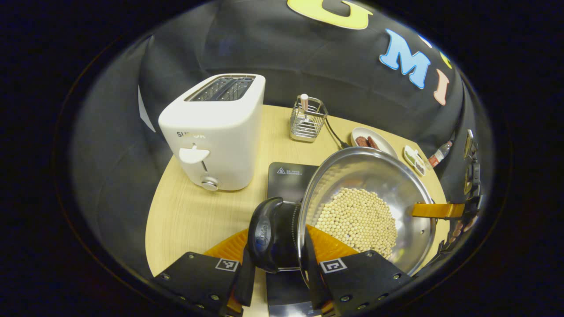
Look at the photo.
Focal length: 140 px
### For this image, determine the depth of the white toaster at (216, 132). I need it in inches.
5.0 in, roughly.

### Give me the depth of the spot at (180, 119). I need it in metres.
The camera is 0.114 m from the spot at (180, 119).

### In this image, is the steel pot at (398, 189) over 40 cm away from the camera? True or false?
False.

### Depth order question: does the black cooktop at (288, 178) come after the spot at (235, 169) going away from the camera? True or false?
True.

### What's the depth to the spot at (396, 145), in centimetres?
53.7 cm, roughly.

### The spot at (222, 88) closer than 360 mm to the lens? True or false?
True.

